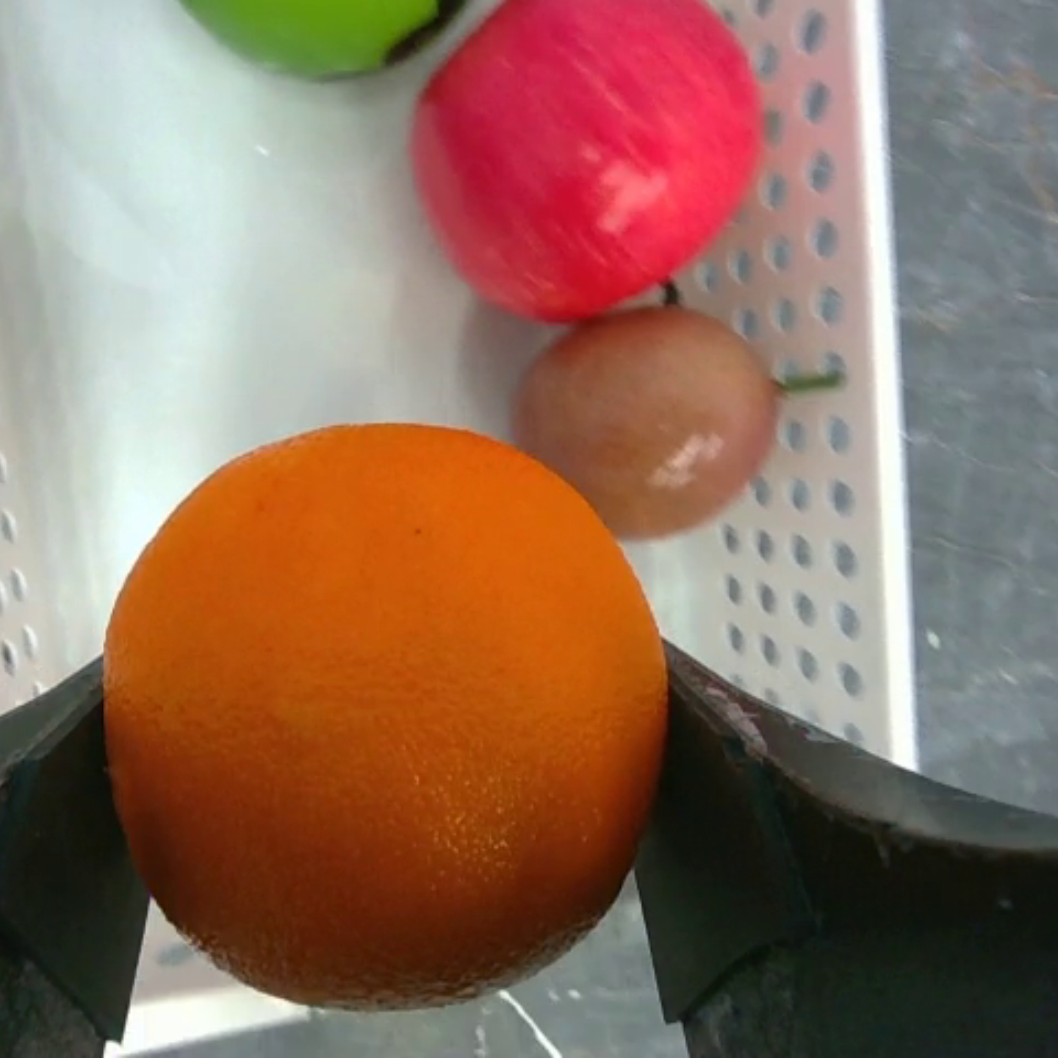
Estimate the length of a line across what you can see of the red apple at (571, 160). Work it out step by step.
Real size ~ 7.9 cm
Edge pixels: (413, 160), (757, 160)
Size in pixels = 757 - 413 = 344 px
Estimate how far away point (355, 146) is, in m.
0.239
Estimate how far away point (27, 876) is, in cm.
8.3
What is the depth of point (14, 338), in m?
0.226
